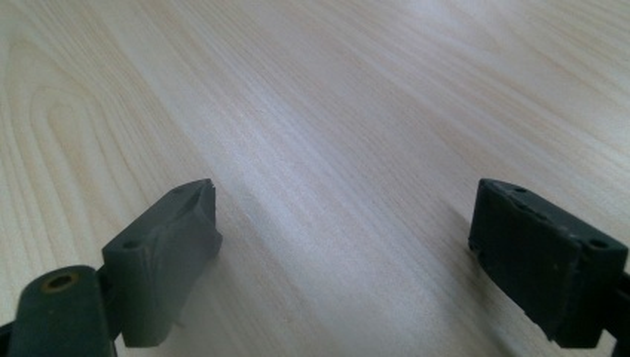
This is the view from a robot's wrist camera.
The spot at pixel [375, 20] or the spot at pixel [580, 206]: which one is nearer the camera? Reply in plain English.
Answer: Looking at the spot at pixel [375, 20] and the spot at pixel [580, 206], the camera sits closer to the spot at pixel [580, 206].
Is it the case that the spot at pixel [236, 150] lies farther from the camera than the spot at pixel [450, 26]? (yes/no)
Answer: no
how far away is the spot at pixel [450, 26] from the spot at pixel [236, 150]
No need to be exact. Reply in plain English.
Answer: Measured in 3D, the distance from the spot at pixel [236, 150] to the spot at pixel [450, 26] is 0.12 m.
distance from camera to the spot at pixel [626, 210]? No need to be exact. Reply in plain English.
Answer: The spot at pixel [626, 210] lies at roughly 0.11 m from the camera.
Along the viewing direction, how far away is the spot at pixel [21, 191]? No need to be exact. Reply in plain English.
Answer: By my estimate, the spot at pixel [21, 191] is 0.11 m from the camera.
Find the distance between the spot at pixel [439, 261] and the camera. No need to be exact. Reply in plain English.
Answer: The depth at the spot at pixel [439, 261] is 0.10 m.
